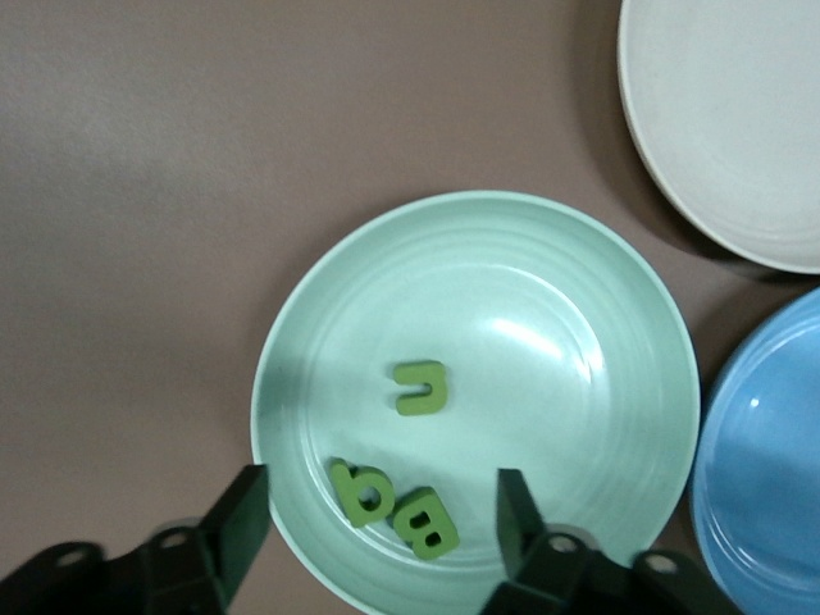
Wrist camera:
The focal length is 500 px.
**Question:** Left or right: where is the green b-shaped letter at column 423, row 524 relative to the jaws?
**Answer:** Right

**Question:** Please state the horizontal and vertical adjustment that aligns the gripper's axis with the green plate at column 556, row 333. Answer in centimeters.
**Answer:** Right by 7.8 centimeters, up by 4.6 centimeters

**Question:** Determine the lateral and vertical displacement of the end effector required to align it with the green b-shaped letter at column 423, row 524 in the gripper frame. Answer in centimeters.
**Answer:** Right by 1.5 centimeters, down by 4.3 centimeters

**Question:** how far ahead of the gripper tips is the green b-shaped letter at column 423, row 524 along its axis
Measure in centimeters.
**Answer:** 6.5 centimeters

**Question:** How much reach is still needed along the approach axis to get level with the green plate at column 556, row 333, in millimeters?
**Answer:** 77 millimeters

